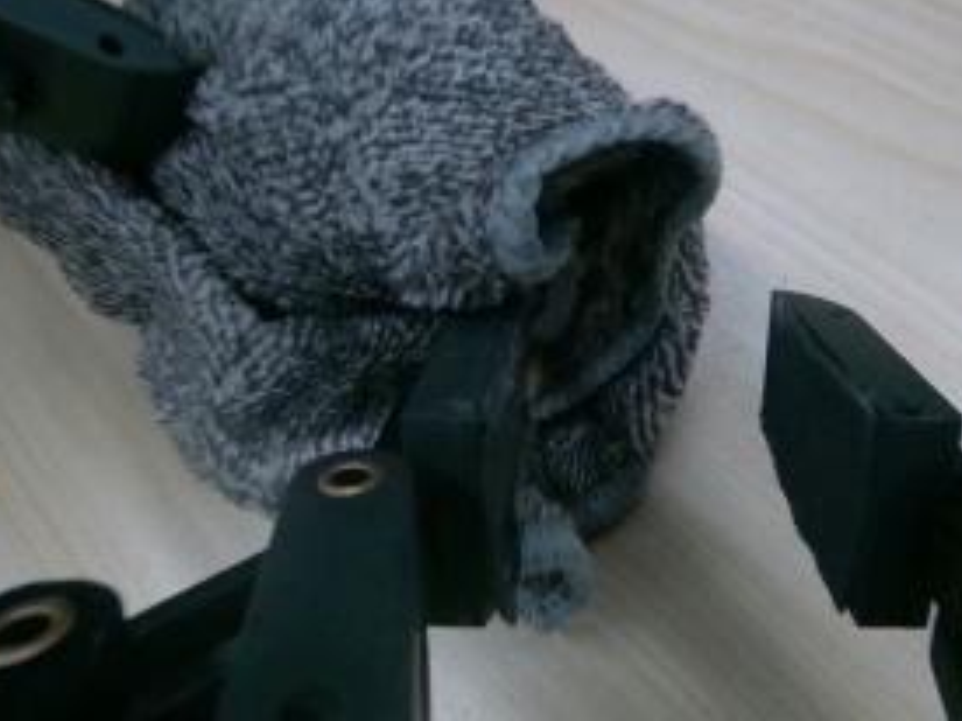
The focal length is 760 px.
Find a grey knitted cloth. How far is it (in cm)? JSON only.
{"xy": [418, 173], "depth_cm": 8.9}
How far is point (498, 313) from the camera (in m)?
0.09
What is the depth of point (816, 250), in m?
0.16
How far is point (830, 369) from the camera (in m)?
0.08
